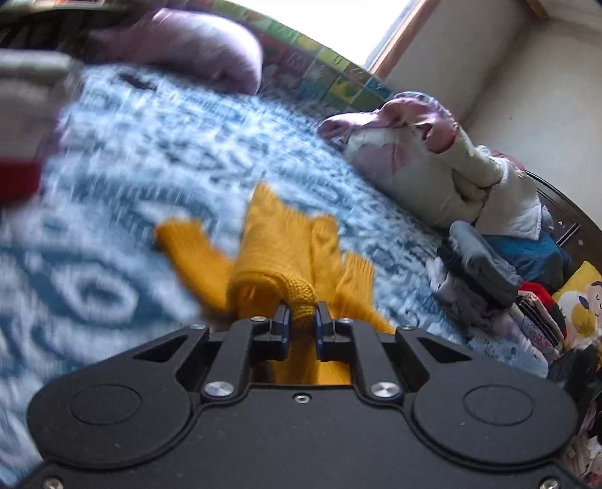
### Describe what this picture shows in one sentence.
A black robotic gripper is in front of a mustard-yellow knitted garment on a bed with a blue-and-white patterned cover, with piles of clothes and bedding around it.

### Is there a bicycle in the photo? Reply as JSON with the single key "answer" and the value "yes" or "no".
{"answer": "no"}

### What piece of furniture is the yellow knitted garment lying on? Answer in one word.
Bed

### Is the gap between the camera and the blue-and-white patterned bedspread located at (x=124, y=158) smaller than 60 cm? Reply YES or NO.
YES

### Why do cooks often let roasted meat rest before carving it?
Resting helps the meat keep more of its juices when it is cut.

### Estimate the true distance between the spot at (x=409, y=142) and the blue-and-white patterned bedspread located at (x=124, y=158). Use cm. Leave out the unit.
86.9

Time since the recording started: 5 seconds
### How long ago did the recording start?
5 seconds ago

